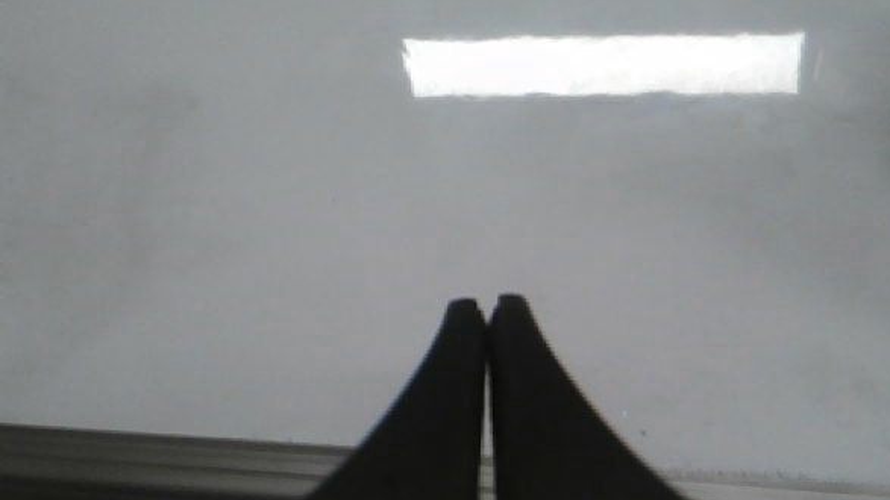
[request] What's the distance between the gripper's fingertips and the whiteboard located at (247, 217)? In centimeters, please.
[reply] 21.7 centimeters from the fingertips.
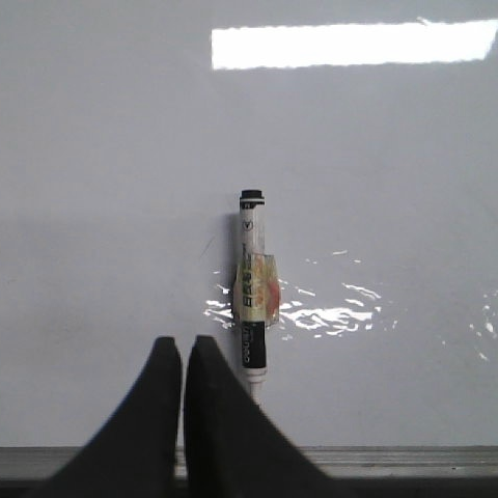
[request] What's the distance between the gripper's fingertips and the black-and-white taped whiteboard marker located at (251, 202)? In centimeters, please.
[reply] 19.0 centimeters from the fingertips.
